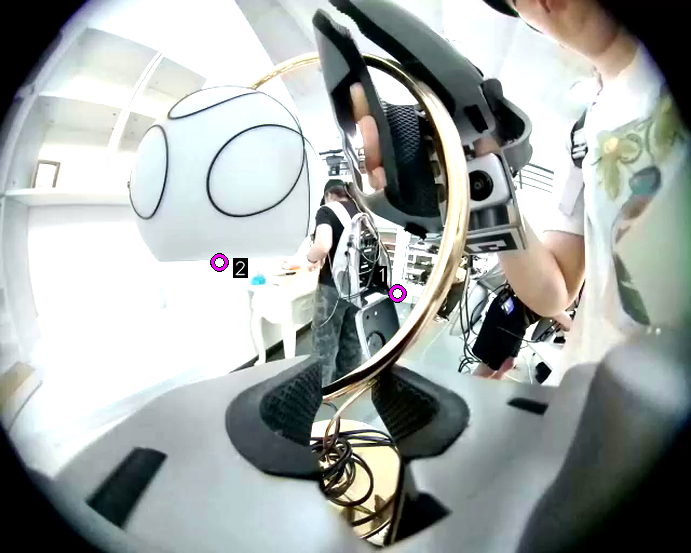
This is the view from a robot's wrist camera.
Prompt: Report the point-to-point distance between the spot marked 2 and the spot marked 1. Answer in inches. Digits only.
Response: 130.2

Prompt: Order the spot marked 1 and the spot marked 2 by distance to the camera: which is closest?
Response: spot marked 2

